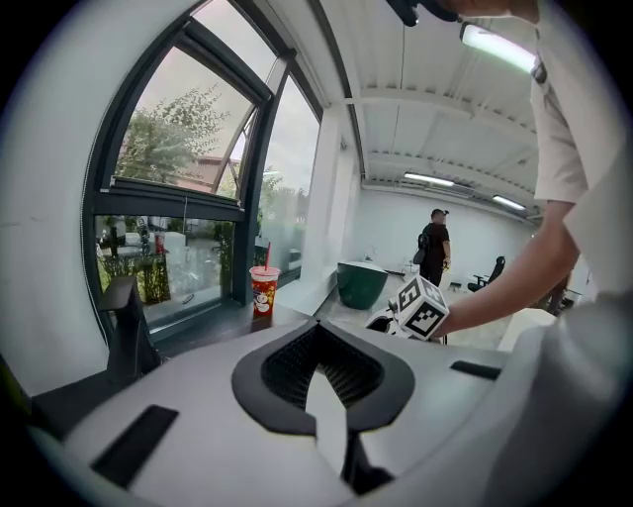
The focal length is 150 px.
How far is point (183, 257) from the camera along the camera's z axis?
650mm

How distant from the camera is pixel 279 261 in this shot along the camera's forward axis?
63.32 inches

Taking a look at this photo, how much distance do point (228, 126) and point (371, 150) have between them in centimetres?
305.9

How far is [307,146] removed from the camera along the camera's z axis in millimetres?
1605

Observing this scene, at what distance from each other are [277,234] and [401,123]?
251.3 centimetres

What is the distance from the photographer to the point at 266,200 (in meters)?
1.21

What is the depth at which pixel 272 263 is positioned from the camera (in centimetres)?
150.3

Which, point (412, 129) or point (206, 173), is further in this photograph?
point (412, 129)

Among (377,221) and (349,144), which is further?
(377,221)

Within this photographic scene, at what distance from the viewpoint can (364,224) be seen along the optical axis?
4.19 metres

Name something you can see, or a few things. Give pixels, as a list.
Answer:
- person (435, 249)
- faucet (125, 328)

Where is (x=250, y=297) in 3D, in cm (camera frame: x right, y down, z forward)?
(-45.5, 32.3, 94.4)

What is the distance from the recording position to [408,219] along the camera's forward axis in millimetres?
3786

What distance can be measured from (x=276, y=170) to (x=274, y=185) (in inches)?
5.44

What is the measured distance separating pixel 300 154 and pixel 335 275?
183.1 cm

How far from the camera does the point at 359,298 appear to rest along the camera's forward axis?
203.1cm

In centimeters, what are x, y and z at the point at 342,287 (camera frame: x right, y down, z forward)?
(36.7, 54.6, 212.2)

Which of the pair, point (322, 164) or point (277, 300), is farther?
point (322, 164)
